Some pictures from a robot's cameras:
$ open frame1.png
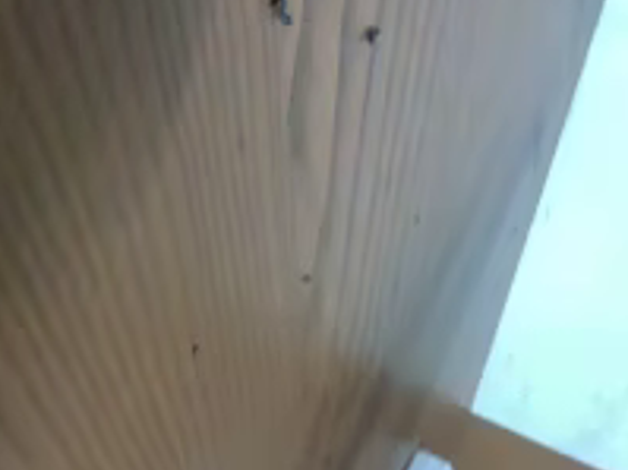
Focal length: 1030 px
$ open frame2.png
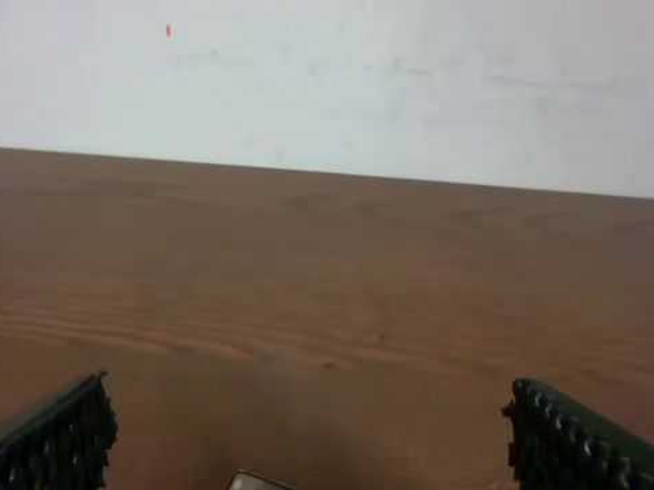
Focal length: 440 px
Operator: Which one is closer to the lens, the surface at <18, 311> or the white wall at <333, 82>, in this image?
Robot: the surface at <18, 311>
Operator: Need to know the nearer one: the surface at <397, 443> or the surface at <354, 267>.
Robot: the surface at <397, 443>
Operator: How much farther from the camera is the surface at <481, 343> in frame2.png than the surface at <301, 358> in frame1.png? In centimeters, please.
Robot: 7.3 cm
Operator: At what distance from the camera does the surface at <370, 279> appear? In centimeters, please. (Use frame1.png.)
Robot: 32.5 cm
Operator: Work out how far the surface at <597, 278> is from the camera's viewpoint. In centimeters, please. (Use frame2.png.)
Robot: 44.6 cm
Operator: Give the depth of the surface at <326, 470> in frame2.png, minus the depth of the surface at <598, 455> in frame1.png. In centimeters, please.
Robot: -92.0 cm
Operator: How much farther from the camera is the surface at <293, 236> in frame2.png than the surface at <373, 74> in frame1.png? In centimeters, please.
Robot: 23.9 cm
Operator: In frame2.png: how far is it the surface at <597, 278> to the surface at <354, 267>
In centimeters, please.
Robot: 24.6 cm
